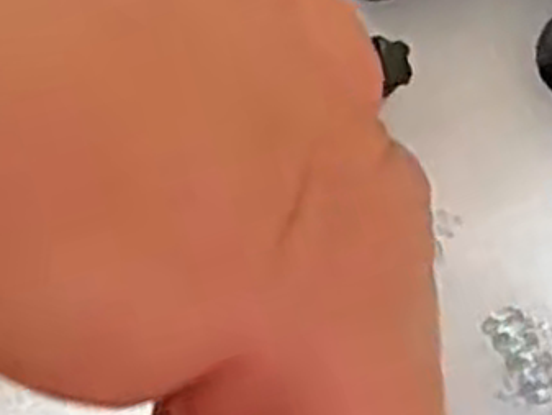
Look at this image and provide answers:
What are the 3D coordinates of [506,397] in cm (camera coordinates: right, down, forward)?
(3.9, 3.2, 19.3)

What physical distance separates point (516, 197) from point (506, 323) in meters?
0.026

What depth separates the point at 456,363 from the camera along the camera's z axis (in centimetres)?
19.5

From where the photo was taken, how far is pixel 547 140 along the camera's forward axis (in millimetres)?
214

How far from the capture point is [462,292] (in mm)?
200

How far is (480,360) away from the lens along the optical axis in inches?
7.68

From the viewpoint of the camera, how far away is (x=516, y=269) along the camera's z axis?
0.204m

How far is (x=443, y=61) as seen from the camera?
8.49 inches

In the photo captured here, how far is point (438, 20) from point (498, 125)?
0.074ft

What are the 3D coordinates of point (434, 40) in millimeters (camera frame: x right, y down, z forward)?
(29, -31, 217)

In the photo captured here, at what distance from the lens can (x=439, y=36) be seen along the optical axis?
21.7cm

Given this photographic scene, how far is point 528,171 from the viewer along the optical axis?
21.2cm

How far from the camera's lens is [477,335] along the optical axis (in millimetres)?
196

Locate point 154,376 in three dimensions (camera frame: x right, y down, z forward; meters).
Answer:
(-0.007, 0.010, 0.071)
